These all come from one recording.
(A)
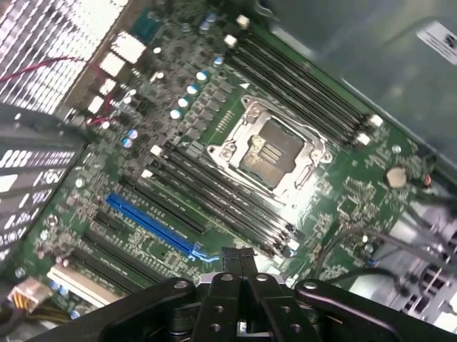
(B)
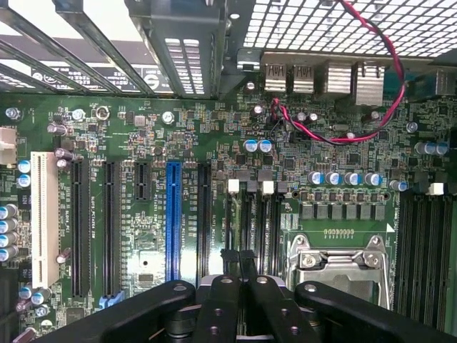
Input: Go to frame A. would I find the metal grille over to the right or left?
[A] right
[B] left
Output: B
